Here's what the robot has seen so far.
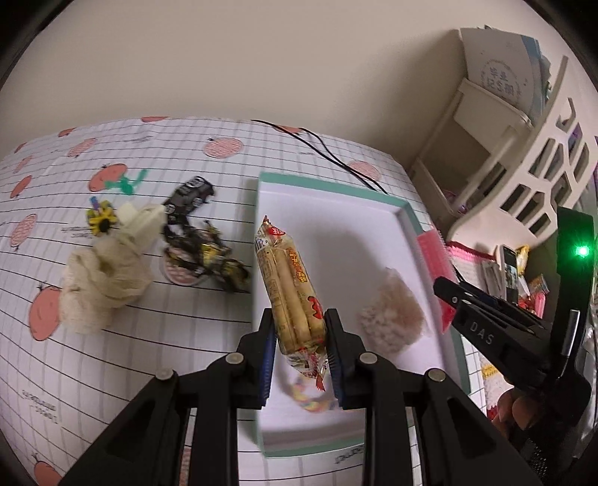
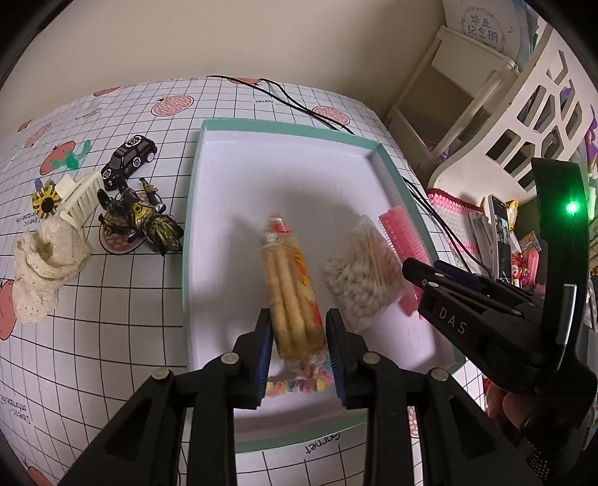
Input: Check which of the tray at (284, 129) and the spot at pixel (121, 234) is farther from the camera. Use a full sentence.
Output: Given the tray at (284, 129) and the spot at pixel (121, 234), the farther one from the lens is the tray at (284, 129).
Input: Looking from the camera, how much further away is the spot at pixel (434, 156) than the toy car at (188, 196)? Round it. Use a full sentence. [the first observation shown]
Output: The extra depth of the spot at pixel (434, 156) over the toy car at (188, 196) is 11 inches.
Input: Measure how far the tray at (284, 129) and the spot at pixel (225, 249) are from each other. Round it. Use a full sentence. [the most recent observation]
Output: The real-world distance between the tray at (284, 129) and the spot at pixel (225, 249) is approximately 6 inches.
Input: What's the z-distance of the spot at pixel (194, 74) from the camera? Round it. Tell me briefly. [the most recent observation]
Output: The spot at pixel (194, 74) sits 12 inches from the camera.
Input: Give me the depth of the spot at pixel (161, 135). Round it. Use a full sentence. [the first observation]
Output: The distance from the camera to the spot at pixel (161, 135) is 13 inches.
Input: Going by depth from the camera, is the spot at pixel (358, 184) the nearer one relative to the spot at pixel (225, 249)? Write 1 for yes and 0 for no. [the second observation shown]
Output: 0
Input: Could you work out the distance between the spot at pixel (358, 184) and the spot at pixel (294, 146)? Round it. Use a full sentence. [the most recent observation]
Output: Between the spot at pixel (358, 184) and the spot at pixel (294, 146), the distance is 4 inches.
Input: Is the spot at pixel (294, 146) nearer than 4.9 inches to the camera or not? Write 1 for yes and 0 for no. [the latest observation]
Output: 0
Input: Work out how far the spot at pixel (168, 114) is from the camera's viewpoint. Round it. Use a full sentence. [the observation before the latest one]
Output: From where the picture was taken, the spot at pixel (168, 114) is about 15 inches away.
